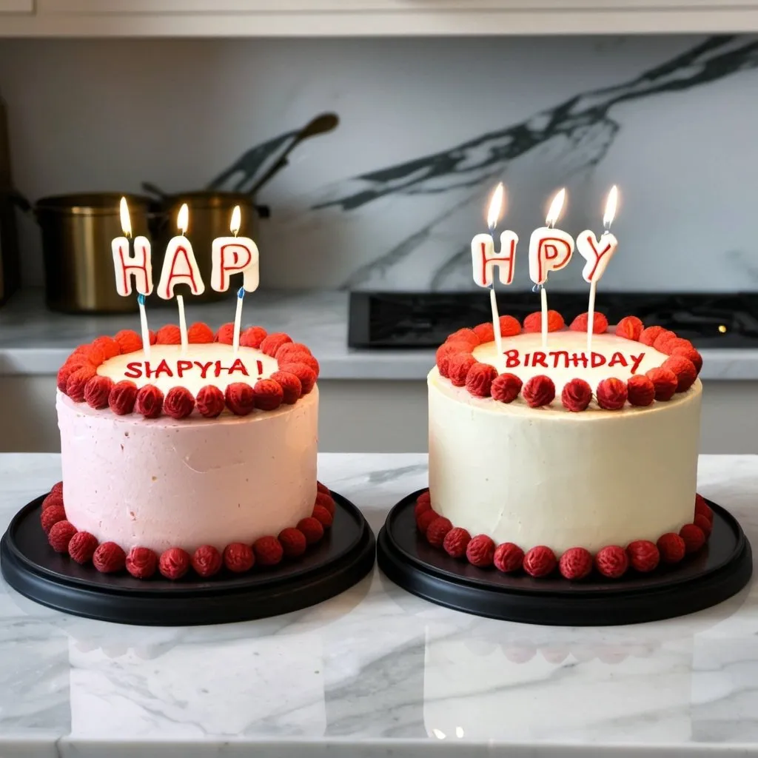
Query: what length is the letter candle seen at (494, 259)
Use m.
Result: around 0.14 metres
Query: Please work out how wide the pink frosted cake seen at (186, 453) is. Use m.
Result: around 0.21 metres
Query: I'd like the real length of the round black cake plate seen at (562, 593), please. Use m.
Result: around 0.26 metres
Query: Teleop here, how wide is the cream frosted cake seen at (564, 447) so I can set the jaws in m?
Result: around 0.20 metres
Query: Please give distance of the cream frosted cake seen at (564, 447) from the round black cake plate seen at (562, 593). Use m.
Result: around 0.10 metres
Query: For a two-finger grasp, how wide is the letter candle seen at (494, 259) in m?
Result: around 0.03 metres
